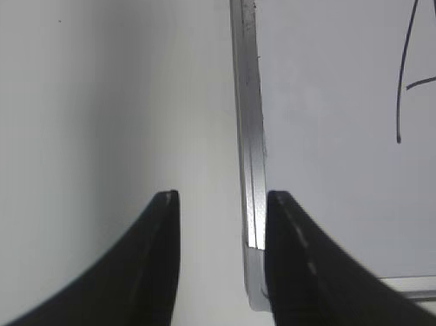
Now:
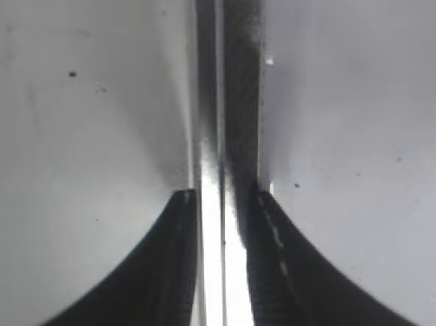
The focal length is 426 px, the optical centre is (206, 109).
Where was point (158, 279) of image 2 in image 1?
on the gripper
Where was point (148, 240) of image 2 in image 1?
on the gripper
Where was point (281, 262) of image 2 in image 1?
on the gripper
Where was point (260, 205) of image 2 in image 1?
on the gripper
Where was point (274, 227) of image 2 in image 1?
on the gripper
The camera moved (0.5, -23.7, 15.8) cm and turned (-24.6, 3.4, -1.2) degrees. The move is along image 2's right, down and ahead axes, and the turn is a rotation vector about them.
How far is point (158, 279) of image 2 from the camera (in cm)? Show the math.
In image 1: it moves with the camera, so can't triangulate
Depth by eye ≈ 7.6 cm
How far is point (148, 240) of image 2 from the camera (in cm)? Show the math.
In image 1: it moves with the camera, so can't triangulate
Depth by eye ≈ 9.1 cm
